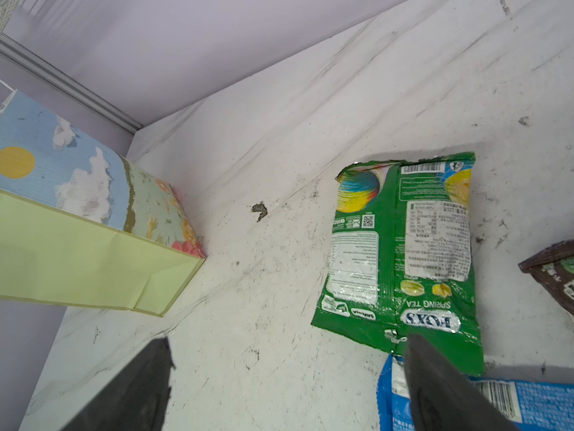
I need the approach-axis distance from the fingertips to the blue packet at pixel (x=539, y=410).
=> 1.4 in
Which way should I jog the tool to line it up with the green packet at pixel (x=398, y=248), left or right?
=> right
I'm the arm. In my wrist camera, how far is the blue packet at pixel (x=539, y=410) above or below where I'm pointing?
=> down 4.1 in
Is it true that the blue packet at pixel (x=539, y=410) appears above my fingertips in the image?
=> no
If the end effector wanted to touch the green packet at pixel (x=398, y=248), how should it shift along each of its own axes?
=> right 4.0 in, down 2.8 in and forward 5.4 in
